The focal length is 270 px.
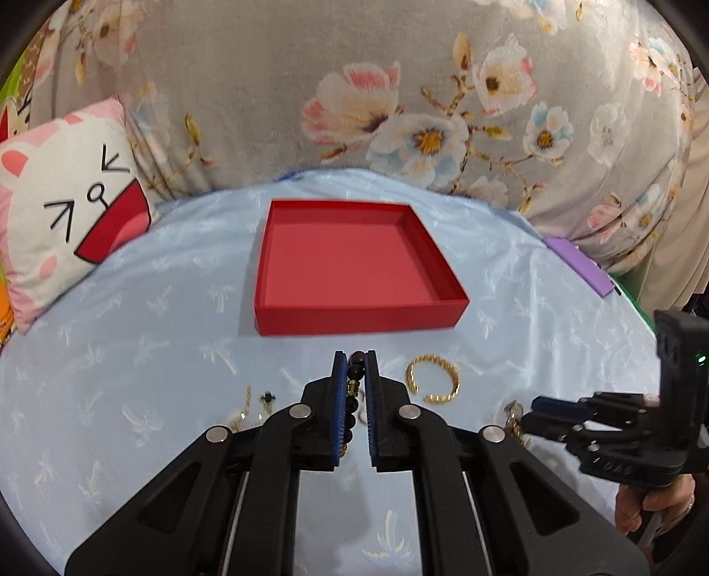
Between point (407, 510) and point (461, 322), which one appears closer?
point (407, 510)

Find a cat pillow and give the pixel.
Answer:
(67, 213)

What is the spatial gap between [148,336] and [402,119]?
55.1 centimetres

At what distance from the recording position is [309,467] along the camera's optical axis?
0.218 ft

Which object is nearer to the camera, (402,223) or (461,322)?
(461,322)

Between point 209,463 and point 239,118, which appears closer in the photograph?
point 209,463

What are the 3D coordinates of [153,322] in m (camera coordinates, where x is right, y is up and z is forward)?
(-0.247, -0.043, 0.265)

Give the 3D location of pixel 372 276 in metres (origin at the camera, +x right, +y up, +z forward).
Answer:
(0.026, 0.015, 0.388)

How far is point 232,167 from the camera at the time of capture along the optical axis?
479mm

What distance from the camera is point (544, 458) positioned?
0.627 feet

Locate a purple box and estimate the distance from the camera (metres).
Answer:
[581,264], 0.566 metres

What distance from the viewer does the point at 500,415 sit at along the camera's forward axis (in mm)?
237

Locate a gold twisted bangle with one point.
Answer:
(433, 379)

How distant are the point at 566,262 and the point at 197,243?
844 millimetres

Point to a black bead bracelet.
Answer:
[355, 390]

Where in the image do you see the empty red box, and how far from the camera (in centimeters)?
[355,266], 40.0 centimeters

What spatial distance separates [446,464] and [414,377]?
0.22 m

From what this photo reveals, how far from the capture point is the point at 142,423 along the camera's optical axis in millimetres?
172

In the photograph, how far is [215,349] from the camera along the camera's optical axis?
25.8 centimetres

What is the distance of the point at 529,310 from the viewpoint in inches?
14.82

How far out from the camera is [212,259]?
0.37 meters

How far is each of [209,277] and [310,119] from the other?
0.34 m
